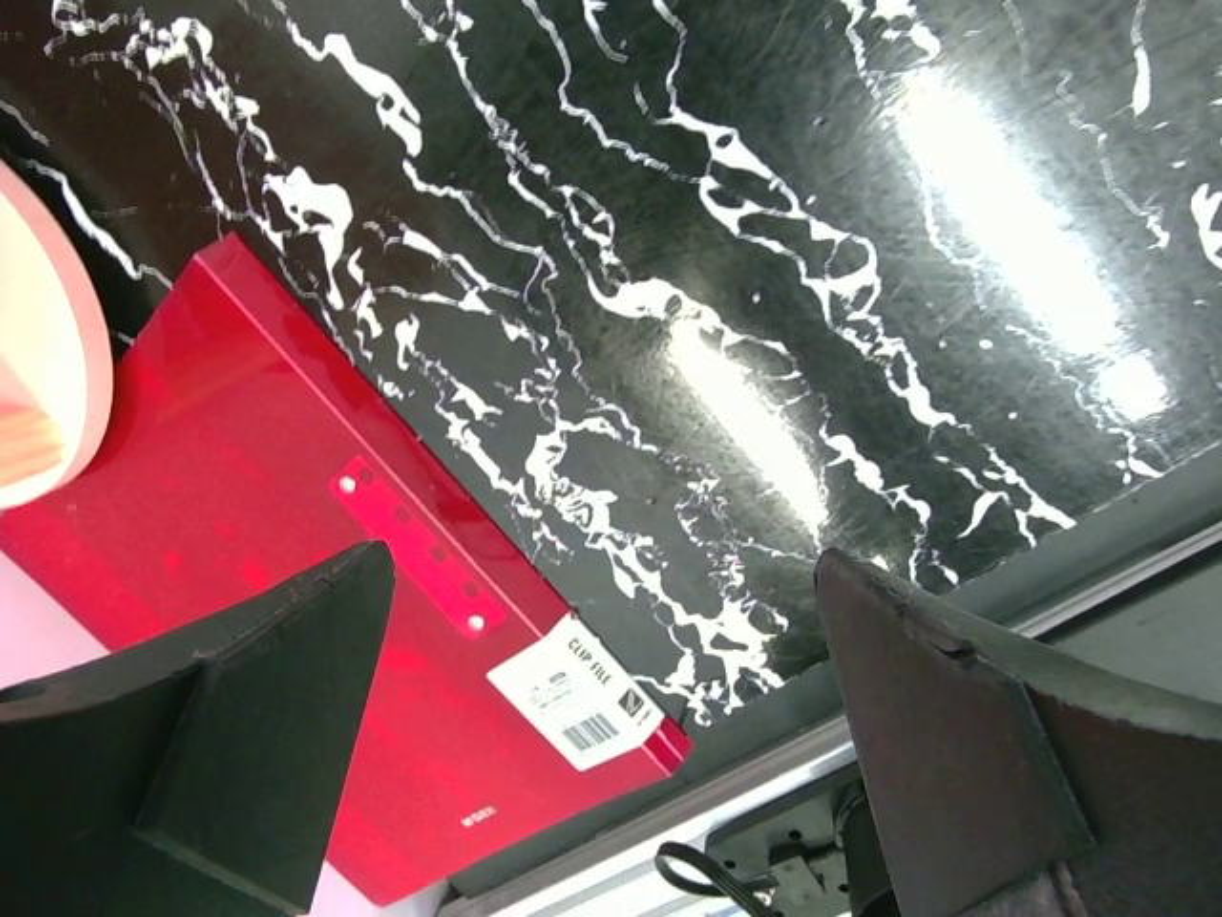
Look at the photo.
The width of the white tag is 3 inches.
